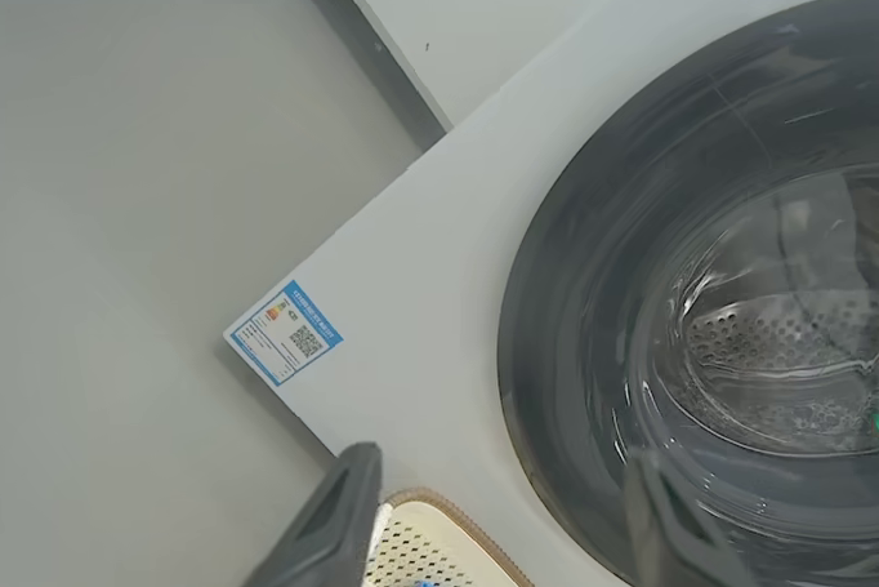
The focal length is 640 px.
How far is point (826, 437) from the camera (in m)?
0.531
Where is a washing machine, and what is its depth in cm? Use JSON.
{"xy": [857, 241], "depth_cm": 44.1}
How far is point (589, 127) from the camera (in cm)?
41.4
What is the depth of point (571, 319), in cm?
46.3
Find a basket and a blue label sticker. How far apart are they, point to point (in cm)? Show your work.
Basket: at (433, 548), depth ≈ 59.9 cm
Blue label sticker: at (285, 336), depth ≈ 57.6 cm
Gap in the image plane ≈ 23.8 cm
Depth gap = 59.9 − 57.6 = 2.3 cm
Total distance = √(gap in the image plane² + depth gap²) = √(23.8² + 2.3²) = 23.9 cm
